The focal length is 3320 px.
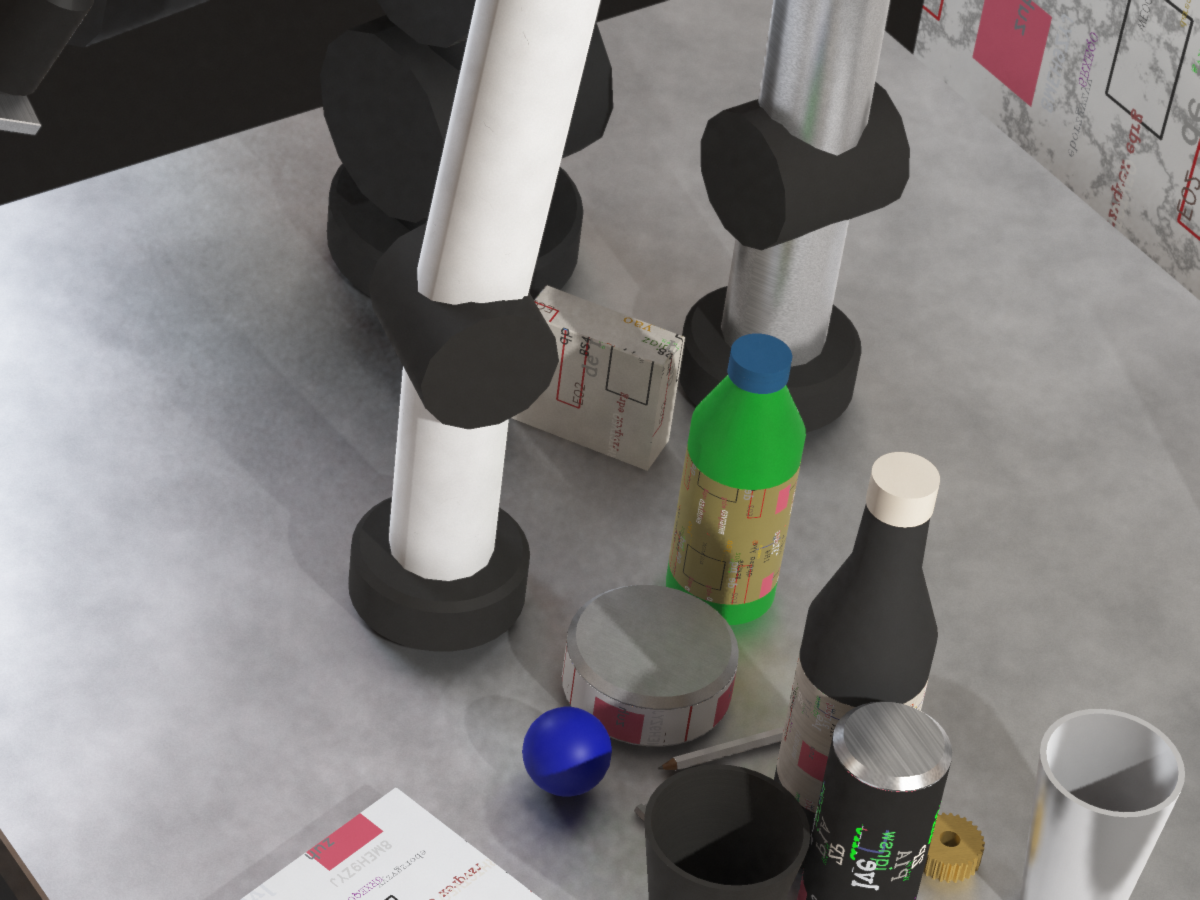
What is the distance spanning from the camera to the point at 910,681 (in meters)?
1.495

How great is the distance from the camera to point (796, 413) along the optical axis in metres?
1.633

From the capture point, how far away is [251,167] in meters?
1.935

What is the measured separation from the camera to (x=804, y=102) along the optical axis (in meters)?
1.680

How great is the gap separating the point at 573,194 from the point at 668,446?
182 millimetres

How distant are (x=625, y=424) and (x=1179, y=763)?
1.269ft

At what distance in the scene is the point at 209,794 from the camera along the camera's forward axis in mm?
1573

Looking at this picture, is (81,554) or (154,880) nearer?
(154,880)

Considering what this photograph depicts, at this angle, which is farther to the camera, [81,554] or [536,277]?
[536,277]

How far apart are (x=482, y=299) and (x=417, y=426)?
0.291 ft

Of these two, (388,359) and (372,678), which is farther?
(388,359)

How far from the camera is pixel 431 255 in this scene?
1.529 metres

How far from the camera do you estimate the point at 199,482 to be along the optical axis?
1.732 metres

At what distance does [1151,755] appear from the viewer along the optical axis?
1529 mm

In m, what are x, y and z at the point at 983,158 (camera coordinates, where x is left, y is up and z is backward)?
(-0.233, 0.177, -2.016)

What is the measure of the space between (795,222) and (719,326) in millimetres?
127

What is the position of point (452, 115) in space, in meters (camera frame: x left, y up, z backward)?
(0.066, 0.150, -1.494)
